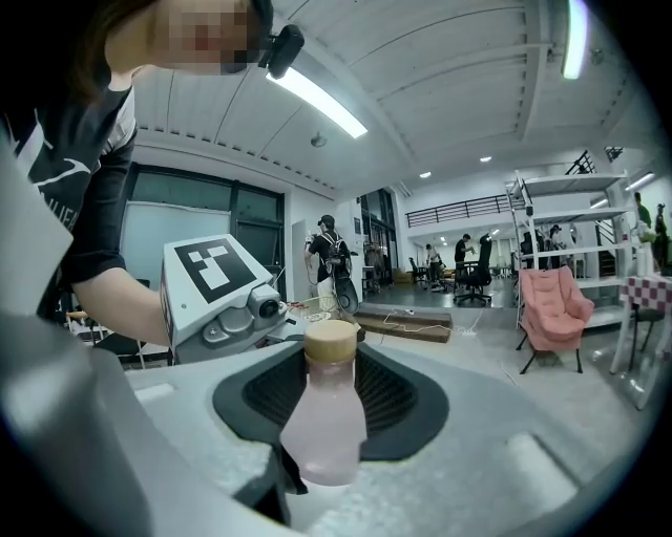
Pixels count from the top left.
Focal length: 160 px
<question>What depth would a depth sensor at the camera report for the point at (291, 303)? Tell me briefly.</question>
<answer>Around 2.57 m.</answer>
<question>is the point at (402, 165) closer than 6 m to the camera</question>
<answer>Yes.</answer>
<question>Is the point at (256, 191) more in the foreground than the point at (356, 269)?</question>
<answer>Yes.</answer>
